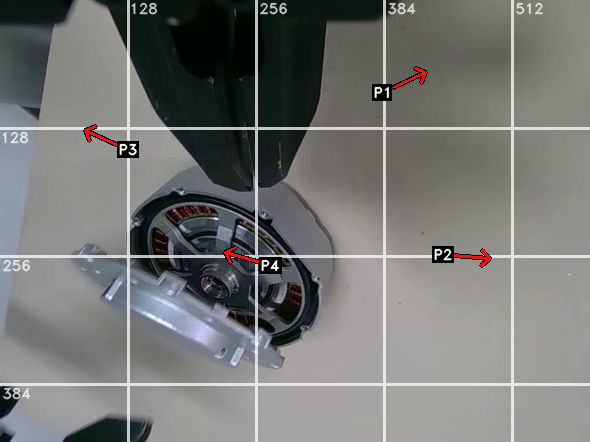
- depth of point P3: 6.6 in
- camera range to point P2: 5.5 in
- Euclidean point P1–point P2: 3.0 in
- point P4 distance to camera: 5.8 in
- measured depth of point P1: 4.6 in
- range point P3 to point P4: 3.6 in
